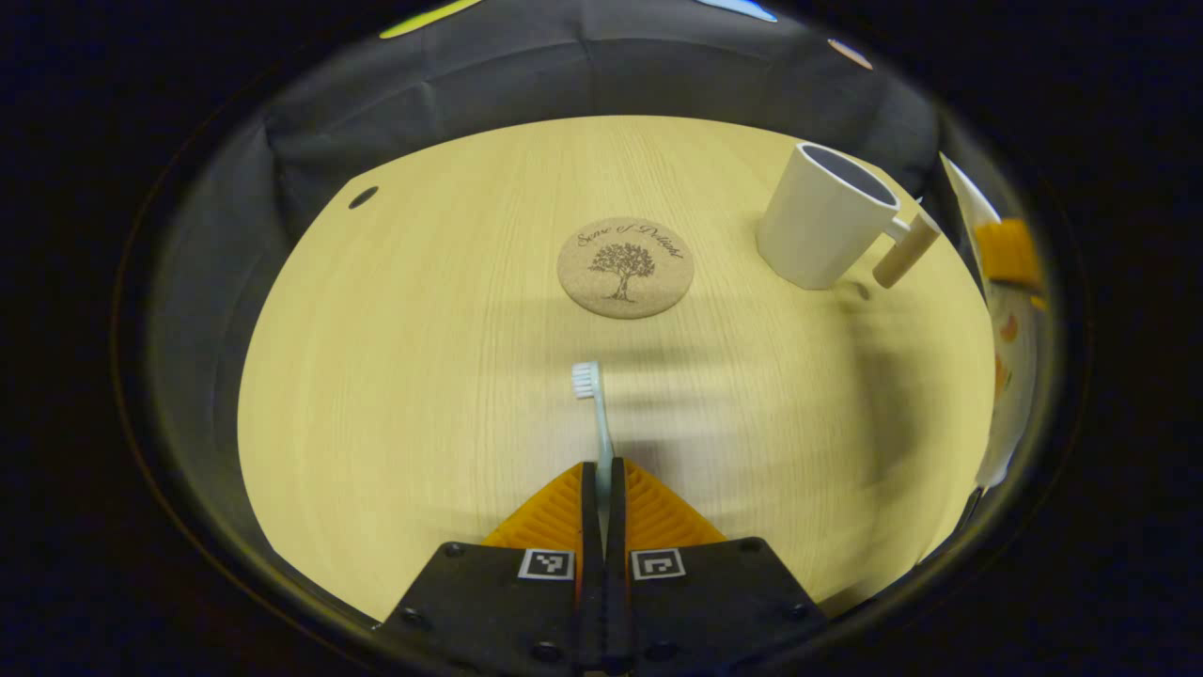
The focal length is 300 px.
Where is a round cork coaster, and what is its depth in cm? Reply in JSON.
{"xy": [624, 290], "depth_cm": 17.7}
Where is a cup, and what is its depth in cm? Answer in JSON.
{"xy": [833, 205], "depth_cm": 11.2}
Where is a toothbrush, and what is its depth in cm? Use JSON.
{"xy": [586, 372], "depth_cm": 15.9}
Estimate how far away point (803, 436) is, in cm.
14.2
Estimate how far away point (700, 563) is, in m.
0.055
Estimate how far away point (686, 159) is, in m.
0.247
